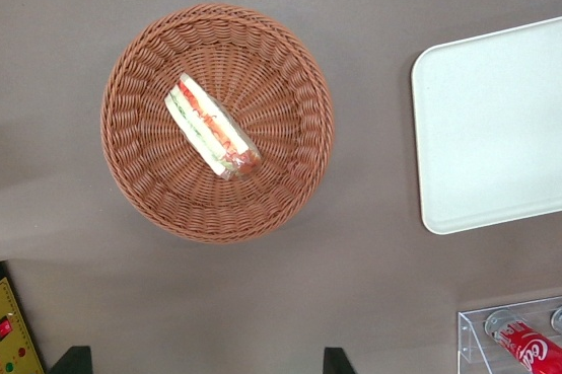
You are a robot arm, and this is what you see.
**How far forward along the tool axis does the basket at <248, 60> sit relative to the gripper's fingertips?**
Approximately 38 cm

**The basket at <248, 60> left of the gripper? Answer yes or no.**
No

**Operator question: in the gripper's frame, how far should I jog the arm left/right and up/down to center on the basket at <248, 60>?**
2 cm right; 21 cm up

